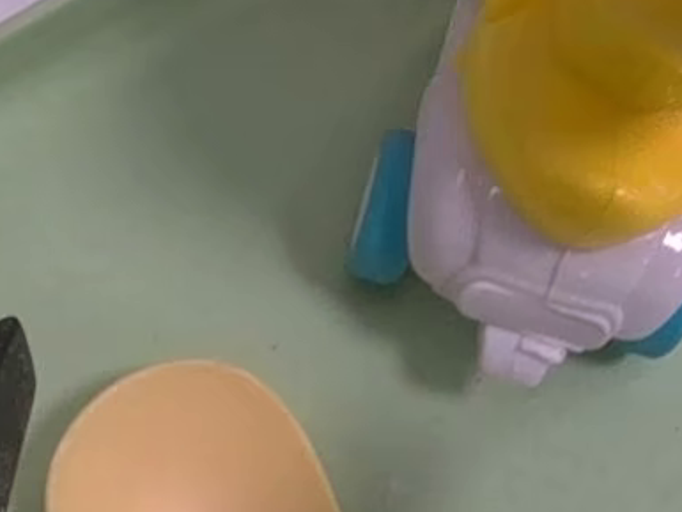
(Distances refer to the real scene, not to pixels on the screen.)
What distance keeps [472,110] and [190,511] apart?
0.074 metres

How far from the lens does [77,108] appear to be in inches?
8.07

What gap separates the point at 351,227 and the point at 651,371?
2.34 inches

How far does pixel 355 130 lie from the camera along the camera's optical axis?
8.34 inches

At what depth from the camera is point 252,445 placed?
179 millimetres

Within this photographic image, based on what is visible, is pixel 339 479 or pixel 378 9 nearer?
pixel 339 479

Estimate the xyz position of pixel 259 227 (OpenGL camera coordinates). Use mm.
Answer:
(-14, 4, -202)

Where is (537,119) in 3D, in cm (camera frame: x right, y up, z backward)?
(2.8, 1.9, -16.2)

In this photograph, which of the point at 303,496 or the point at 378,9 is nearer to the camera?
the point at 303,496

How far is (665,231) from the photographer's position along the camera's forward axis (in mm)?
172

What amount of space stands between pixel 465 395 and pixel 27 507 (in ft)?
0.246

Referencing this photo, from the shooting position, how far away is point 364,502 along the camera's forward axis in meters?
0.187

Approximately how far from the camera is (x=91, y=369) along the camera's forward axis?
189mm

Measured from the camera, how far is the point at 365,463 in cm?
18.9

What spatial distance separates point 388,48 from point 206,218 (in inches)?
1.91

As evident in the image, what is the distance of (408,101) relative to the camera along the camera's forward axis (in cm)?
21.6

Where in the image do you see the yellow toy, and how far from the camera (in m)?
[656,27], 0.126 m

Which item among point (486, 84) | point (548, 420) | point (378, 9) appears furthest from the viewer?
point (378, 9)
